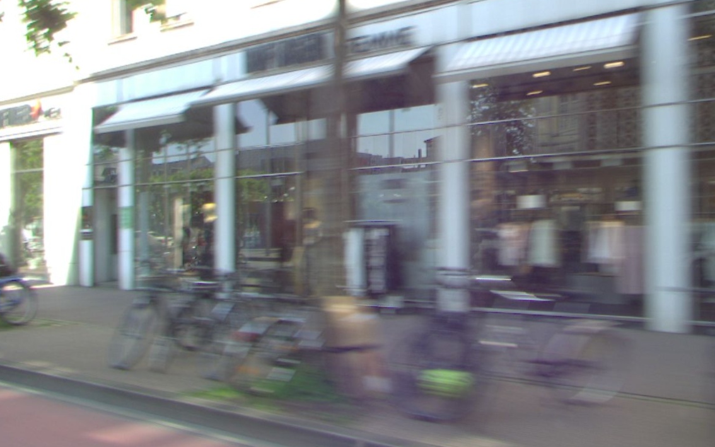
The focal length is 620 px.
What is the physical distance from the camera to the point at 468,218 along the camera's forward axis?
33.4 feet

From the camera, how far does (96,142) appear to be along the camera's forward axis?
605 inches

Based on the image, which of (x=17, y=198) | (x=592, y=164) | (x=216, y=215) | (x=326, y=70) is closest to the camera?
(x=326, y=70)

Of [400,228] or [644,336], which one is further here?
[400,228]

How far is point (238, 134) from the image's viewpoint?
45.3 feet

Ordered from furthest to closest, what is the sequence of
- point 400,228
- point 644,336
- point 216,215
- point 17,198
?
point 17,198, point 216,215, point 400,228, point 644,336

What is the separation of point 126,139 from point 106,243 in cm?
289

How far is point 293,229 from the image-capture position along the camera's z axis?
53.3ft

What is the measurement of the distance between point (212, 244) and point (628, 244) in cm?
930

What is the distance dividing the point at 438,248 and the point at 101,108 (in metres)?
9.22

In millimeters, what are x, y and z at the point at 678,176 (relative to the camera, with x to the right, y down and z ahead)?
(4488, -639, 8113)

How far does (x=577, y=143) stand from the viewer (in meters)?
18.3

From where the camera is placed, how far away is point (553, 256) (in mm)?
9813

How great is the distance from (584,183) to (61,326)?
14.2m

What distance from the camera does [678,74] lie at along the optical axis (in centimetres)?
811

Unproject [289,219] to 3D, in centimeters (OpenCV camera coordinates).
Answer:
(-167, -9, 1611)

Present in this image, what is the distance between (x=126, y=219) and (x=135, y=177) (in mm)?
1033

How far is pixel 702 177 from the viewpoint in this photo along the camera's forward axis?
18.0m

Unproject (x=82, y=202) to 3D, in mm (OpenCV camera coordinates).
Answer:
(-6998, -526, 17270)

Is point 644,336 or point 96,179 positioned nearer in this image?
point 644,336

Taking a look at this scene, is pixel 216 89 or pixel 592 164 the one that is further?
pixel 592 164

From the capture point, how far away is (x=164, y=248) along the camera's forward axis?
16288 millimetres

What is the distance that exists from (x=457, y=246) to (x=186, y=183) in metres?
9.17
